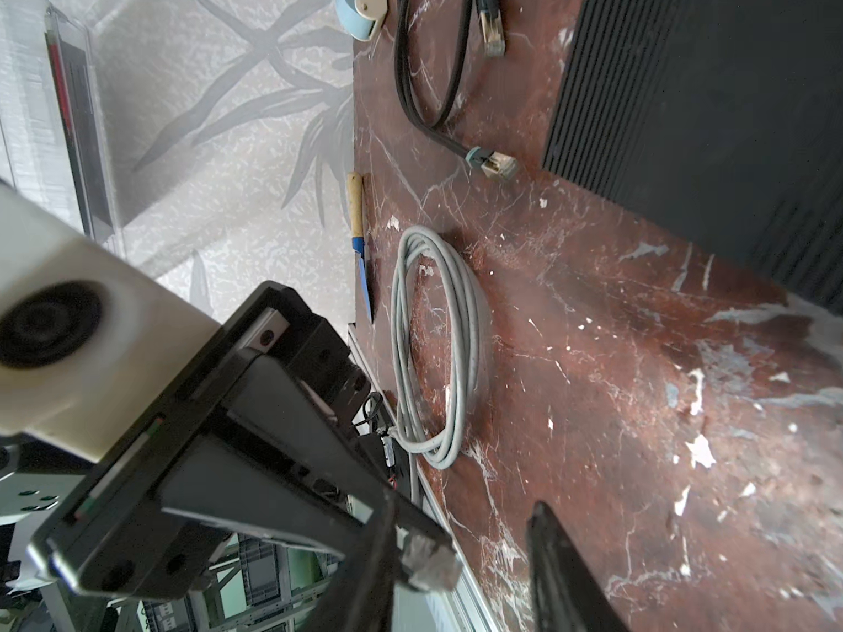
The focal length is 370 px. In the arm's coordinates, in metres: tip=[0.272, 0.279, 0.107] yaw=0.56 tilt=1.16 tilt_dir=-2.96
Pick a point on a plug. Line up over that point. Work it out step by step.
Plug: at (430, 561)
Where the gripper would land: (694, 435)
Gap right in the image: about -0.007 m
Gap up in the image: about -0.015 m
Image right, in the arm's axes = (cos(yaw), sin(yaw)) = (cos(0.56), sin(0.56)) = (0.847, 0.531)
Image up, in the arm's axes = (-sin(yaw), cos(yaw)) = (-0.531, 0.847)
Move = gap right * image right + gap up * image up = -0.007 * (0.847, 0.531) + (-0.015) * (-0.531, 0.847) = (0.002, -0.016) m
Goal = tip + move = (0.272, 0.279) + (0.002, -0.016) = (0.274, 0.263) m
Length of the move = sqrt(0.002^2 + (-0.016)^2) = 0.016 m
Lined up already (within 0.02 m)? 0.016 < 0.02, so yes
